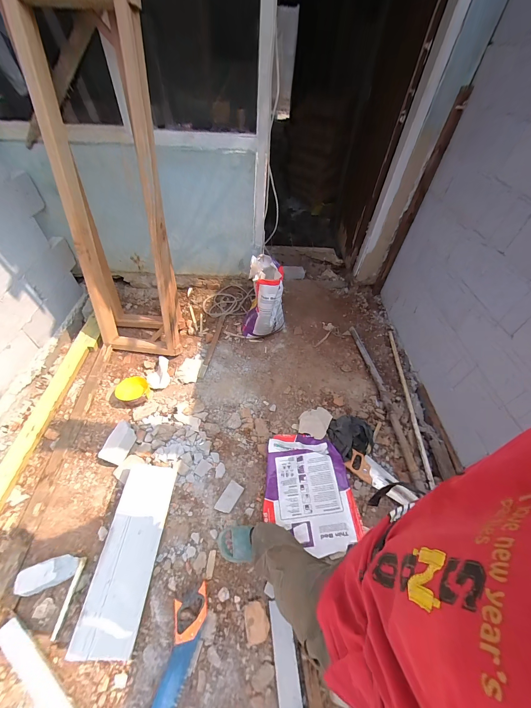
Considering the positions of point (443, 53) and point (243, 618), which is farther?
point (443, 53)

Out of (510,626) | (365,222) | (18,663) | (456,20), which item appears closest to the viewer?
(510,626)

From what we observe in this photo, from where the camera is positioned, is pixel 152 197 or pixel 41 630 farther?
pixel 152 197

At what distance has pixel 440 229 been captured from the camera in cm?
148.4

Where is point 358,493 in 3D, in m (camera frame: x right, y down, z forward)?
(0.443, 0.665, 1.270)

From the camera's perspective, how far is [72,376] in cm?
161.5

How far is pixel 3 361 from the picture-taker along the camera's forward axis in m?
1.437

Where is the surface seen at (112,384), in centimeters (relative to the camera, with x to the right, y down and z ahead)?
(-92.5, 18.4, 160.2)

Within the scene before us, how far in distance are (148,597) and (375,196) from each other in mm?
2481

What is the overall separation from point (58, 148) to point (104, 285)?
26.86 inches

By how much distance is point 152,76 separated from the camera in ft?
3.998

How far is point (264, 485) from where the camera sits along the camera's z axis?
128.4cm

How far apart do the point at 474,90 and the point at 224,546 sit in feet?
8.009

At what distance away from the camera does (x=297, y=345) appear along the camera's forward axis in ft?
6.174

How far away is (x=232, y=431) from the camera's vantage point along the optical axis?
1451 mm

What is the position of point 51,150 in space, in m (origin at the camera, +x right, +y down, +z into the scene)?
(-1.024, -0.976, 1.274)

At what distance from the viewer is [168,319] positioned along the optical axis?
163.8 centimetres

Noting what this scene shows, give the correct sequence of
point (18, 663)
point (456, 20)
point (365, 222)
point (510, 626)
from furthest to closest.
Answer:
point (365, 222), point (456, 20), point (18, 663), point (510, 626)

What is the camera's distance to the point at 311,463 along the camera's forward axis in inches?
51.06

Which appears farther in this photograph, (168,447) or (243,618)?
(168,447)

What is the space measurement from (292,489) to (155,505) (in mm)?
612

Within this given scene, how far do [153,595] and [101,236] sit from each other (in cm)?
205.7

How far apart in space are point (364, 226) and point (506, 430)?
1589mm
